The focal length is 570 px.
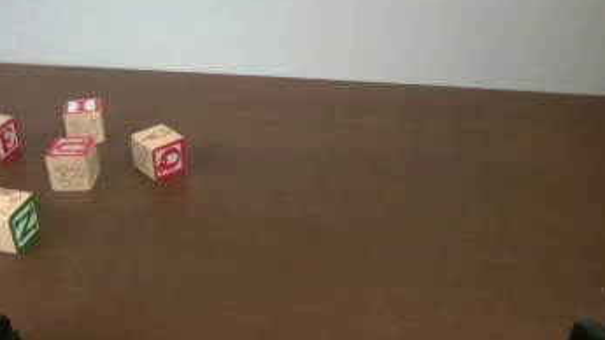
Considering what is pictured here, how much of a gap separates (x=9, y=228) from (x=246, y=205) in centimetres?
16.0

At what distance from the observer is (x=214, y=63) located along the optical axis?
63.2 centimetres

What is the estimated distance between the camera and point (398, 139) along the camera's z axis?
523mm

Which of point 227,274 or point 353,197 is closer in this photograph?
point 227,274

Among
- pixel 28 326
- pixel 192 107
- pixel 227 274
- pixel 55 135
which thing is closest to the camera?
pixel 28 326

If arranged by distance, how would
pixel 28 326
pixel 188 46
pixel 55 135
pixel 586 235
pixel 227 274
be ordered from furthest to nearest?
pixel 188 46 > pixel 55 135 > pixel 586 235 > pixel 227 274 > pixel 28 326

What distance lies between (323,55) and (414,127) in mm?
142

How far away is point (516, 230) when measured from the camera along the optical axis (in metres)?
0.415

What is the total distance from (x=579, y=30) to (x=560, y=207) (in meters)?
0.252

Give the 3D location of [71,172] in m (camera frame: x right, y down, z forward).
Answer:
(-0.174, 0.002, 0.423)

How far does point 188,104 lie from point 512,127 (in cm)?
31.9

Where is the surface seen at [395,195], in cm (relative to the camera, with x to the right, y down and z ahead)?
(7.2, 1.9, 44.5)

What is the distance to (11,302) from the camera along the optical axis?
334mm

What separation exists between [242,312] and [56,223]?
15.7cm

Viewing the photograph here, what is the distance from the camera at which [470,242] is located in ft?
1.314

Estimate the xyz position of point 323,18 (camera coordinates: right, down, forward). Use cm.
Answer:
(2.2, -16.2, 60.0)

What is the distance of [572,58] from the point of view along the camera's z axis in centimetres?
61.2

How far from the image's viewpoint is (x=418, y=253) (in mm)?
389

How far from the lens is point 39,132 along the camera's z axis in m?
0.506

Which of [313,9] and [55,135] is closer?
[55,135]

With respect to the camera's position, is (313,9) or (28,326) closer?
(28,326)

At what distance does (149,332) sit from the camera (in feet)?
1.053

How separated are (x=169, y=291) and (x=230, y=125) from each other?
0.219 m
